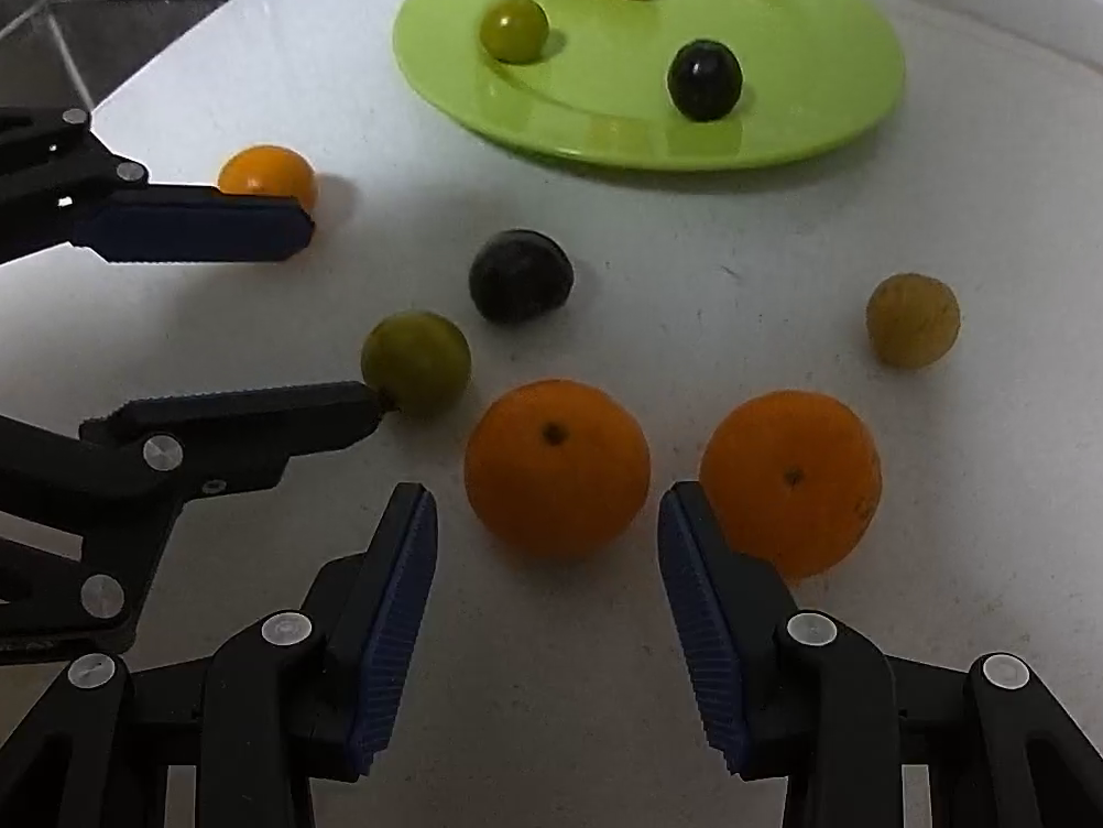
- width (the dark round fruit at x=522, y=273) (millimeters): 28
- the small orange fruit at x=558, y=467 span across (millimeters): 38
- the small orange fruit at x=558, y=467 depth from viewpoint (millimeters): 131
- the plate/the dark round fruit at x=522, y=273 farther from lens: plate
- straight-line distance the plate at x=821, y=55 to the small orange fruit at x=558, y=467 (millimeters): 220
